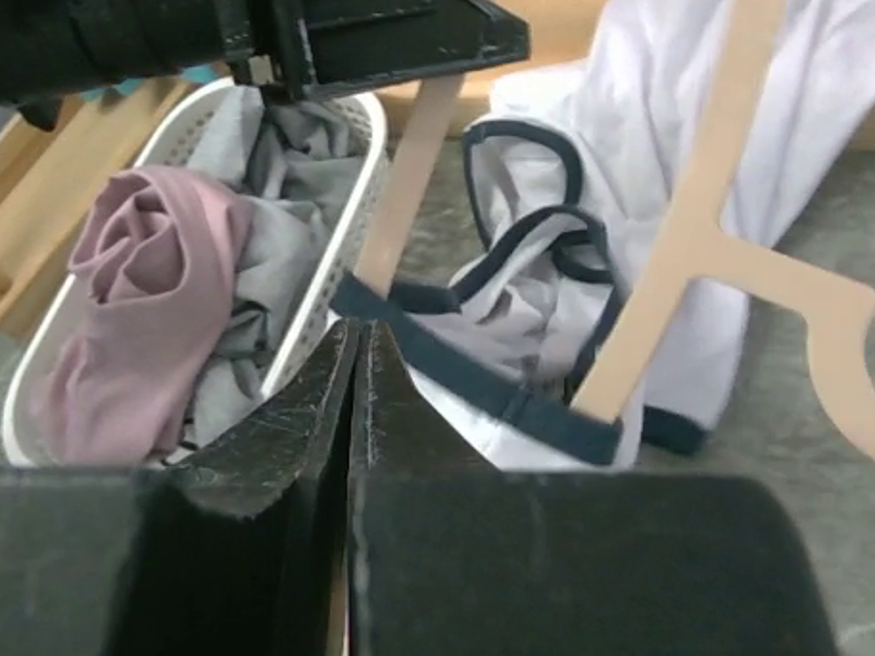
**Question:** Which border of the image, left or right, is farther from the white cloth near 874,6?
**Answer:** left

**Question:** Is the white cloth near 874,6 most distant from the right or left edge of the photo?
**Answer:** left

